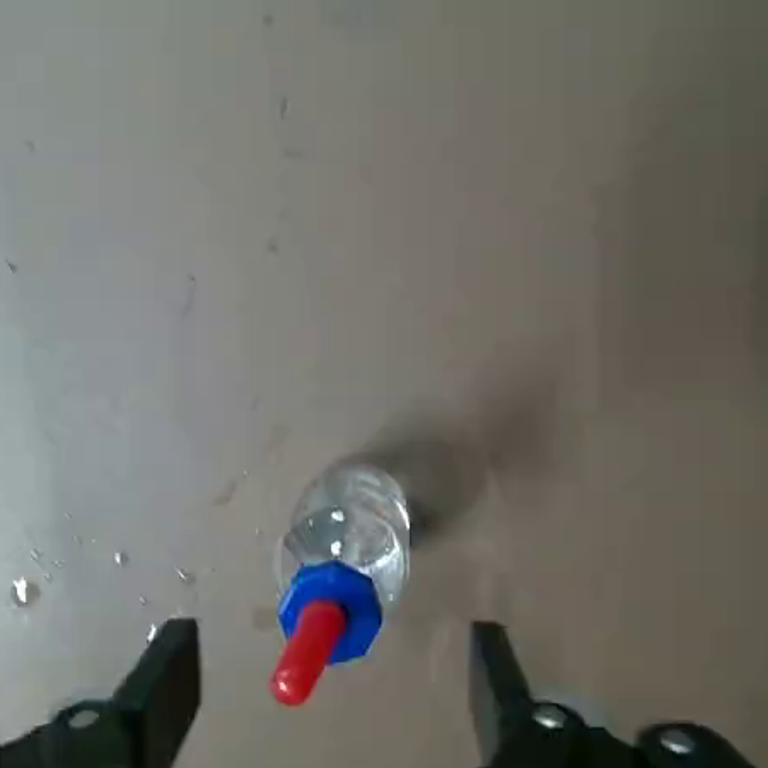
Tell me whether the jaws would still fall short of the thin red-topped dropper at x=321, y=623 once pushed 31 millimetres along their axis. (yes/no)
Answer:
yes
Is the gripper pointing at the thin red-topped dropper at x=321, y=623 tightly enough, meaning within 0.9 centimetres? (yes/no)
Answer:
no
